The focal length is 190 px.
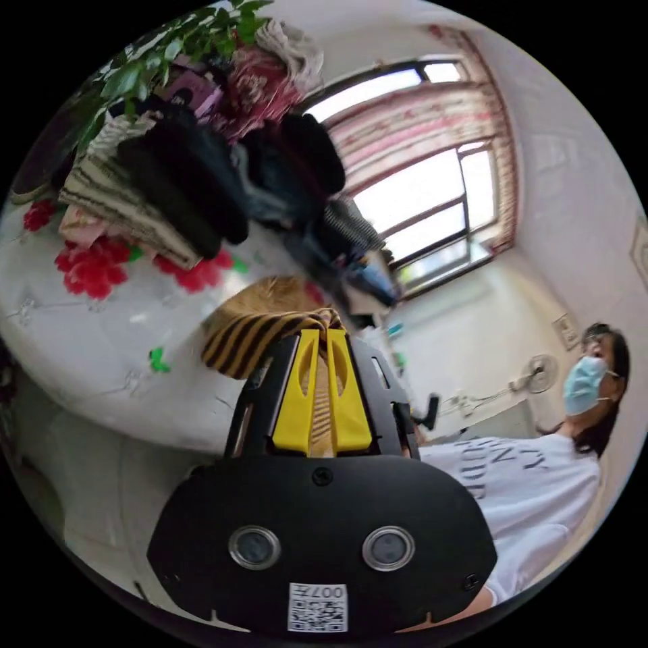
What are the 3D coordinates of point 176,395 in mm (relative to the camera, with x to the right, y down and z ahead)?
(-209, 92, 205)

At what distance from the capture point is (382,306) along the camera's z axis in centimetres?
105.3

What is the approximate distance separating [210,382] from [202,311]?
127mm

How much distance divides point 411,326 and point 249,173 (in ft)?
7.96

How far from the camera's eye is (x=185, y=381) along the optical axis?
8.88 inches

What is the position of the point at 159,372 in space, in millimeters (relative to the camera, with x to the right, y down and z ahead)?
(-227, 59, 195)

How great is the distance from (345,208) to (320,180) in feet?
0.49

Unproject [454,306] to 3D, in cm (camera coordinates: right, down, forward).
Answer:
(164.3, -30.5, 210.7)

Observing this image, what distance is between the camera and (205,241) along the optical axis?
0.882ft

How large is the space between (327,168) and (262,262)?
0.35 metres

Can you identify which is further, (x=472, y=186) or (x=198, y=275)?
(x=472, y=186)

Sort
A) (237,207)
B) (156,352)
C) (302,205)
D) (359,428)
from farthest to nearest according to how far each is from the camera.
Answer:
(302,205) → (237,207) → (156,352) → (359,428)

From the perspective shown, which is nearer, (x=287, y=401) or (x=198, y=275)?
(x=287, y=401)

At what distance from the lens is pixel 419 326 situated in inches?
91.45

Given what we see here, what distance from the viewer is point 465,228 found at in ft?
5.90

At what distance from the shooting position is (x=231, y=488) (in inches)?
1.56

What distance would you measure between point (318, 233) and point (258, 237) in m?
0.23

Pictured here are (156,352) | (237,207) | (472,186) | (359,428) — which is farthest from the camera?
(472,186)

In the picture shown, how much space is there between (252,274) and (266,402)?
18.06 inches

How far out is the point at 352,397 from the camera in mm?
78

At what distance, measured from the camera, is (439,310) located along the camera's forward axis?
87.30 inches

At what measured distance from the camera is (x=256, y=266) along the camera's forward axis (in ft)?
1.60
